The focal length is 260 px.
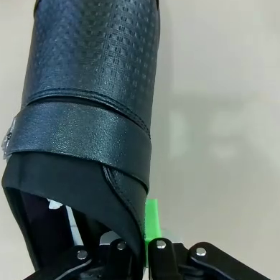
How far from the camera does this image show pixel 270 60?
0.23 m

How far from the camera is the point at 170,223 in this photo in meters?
0.25

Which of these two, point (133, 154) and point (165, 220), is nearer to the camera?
point (133, 154)

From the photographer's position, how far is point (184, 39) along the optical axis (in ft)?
0.76

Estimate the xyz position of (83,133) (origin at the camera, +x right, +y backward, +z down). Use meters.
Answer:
(-0.020, -0.092, -0.002)

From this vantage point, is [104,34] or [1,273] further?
[1,273]

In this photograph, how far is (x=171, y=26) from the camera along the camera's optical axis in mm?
231

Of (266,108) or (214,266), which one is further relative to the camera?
(266,108)

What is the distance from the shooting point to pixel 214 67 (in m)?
0.23

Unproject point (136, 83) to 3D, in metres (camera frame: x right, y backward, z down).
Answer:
(-0.001, -0.106, -0.023)

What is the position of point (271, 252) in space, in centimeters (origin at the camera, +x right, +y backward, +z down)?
(14.4, -24.0, 12.3)

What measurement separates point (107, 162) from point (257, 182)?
195mm

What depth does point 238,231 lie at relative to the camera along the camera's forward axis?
241mm

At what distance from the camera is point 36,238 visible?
118mm

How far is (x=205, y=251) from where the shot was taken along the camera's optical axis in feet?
0.33

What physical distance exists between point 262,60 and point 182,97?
8.8 cm

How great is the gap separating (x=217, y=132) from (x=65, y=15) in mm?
176

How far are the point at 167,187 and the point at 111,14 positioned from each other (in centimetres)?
17.6

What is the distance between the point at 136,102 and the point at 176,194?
0.517 feet

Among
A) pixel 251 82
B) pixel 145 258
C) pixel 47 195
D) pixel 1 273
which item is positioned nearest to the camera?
pixel 47 195

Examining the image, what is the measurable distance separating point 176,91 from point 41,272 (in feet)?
0.63

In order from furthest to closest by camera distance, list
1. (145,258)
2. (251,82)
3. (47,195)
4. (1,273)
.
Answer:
(1,273) → (251,82) → (145,258) → (47,195)

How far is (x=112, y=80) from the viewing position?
99mm
